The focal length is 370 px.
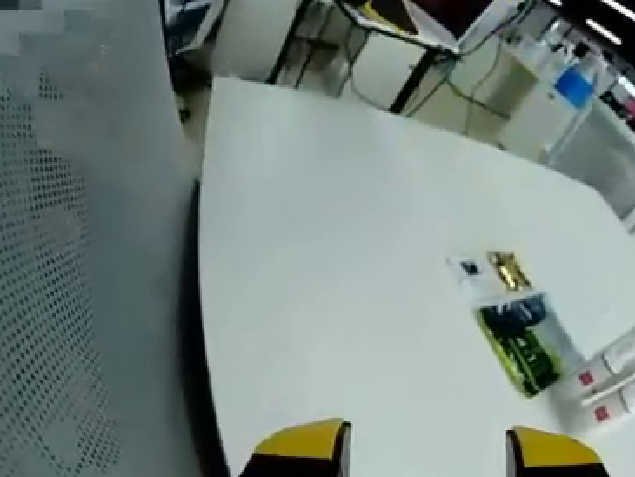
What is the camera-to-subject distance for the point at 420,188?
494mm

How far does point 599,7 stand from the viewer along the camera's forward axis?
341.2 cm

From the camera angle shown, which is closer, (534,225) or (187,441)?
(187,441)

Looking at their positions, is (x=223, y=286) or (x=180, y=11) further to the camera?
(x=180, y=11)

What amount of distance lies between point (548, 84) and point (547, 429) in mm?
3003

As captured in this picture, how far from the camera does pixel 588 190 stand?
892 mm

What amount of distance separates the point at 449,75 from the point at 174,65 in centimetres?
296.2

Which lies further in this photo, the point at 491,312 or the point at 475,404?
the point at 491,312

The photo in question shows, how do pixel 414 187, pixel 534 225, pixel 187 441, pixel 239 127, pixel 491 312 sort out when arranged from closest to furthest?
pixel 187 441 < pixel 491 312 < pixel 239 127 < pixel 414 187 < pixel 534 225

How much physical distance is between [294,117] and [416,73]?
0.55 m

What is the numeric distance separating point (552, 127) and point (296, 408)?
2.92m

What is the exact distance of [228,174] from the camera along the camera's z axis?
0.39 meters

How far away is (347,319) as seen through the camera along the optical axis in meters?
0.32

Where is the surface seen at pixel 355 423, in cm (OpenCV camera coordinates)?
(2.2, 13.9, 25.2)

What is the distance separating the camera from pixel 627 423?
314 mm

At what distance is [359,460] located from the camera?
231 mm

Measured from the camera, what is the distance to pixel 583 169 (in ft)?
3.46

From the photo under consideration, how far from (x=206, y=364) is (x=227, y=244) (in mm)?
112

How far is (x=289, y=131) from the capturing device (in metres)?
0.48

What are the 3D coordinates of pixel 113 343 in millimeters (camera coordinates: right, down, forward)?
(-122, 56, 184)

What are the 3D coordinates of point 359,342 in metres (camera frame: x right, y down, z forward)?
(0.034, 0.088, 0.304)

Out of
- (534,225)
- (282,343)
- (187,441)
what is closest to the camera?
(187,441)

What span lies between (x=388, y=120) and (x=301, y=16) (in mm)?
1127
